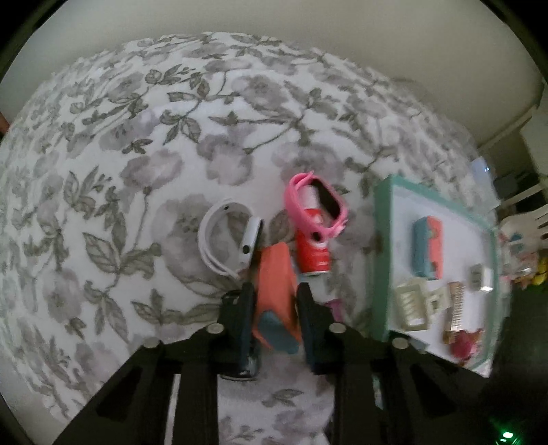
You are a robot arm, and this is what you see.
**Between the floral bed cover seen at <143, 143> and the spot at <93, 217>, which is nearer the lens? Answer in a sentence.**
It's the spot at <93, 217>.

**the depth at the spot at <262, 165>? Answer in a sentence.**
It's 0.192 metres away.

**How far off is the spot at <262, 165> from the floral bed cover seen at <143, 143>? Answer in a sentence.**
They're about 0.132 metres apart.

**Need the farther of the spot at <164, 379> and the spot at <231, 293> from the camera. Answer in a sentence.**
I think the spot at <231, 293>.

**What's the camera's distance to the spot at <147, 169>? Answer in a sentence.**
The depth is 0.173 metres.

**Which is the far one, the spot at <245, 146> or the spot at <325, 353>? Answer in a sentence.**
The spot at <245, 146> is the more distant one.

